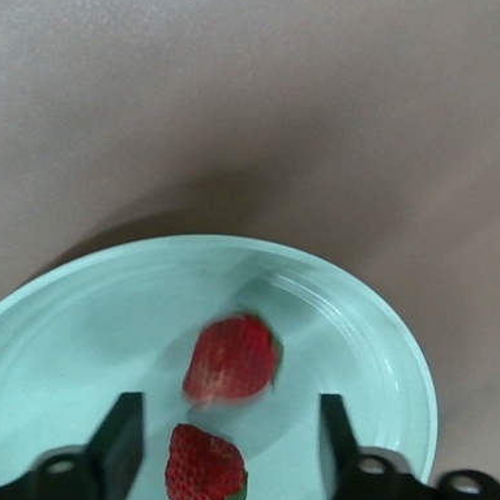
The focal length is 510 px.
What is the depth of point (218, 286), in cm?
18.8
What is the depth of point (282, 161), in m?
0.185
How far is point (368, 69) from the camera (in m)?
0.182
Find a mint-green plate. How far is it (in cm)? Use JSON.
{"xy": [109, 323], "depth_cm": 18.4}
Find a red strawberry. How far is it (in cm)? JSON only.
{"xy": [204, 469], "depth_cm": 19.0}
